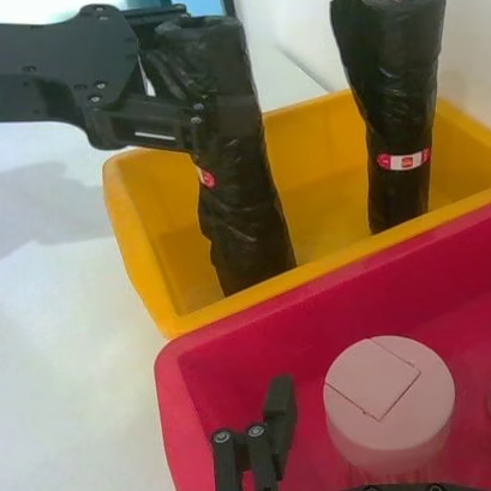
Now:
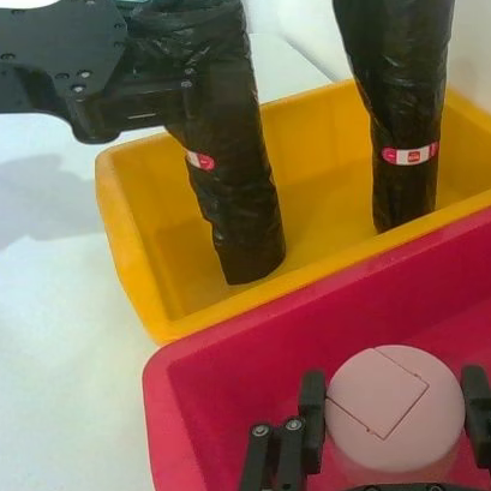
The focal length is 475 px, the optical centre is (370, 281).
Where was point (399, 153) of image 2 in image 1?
[393, 158]
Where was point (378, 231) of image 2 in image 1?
[373, 232]
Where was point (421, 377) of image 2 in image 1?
[414, 365]
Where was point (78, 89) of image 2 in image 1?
[95, 99]
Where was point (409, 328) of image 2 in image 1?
[404, 324]
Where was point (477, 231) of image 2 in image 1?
[467, 230]
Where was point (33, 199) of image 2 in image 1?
[38, 206]
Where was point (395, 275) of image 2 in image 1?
[390, 272]
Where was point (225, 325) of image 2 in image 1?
[231, 319]
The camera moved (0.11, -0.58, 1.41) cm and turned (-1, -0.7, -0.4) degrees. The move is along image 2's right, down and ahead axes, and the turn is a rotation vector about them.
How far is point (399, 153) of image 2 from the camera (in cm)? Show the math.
Same point in image 1: (393, 158)
Lens distortion: small
Corrected for the turn = (393, 158) rotated by (1, 0.7, 0.4) degrees = (400, 149)
Shift in y = 149 − 153 = -4 px, too small to triangulate
Estimated depth ≈ 27.5 cm
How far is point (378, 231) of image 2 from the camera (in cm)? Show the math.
Same point in image 1: (373, 232)
Lens distortion: small
Corrected for the turn = (373, 232) rotated by (1, 0.7, 0.4) degrees = (379, 224)
Shift in y = 224 − 231 = -7 px, too small to triangulate
Estimated depth ≈ 33.3 cm
